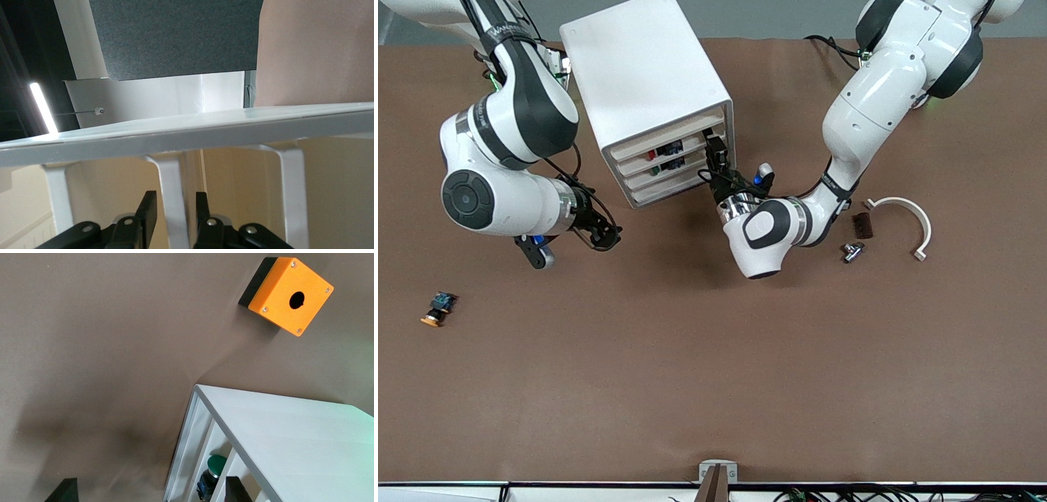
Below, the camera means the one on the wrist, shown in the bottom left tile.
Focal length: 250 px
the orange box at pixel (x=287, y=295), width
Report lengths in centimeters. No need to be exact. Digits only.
10
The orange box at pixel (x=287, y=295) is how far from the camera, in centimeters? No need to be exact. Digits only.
31
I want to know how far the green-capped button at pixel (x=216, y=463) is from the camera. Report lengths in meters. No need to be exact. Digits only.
0.37
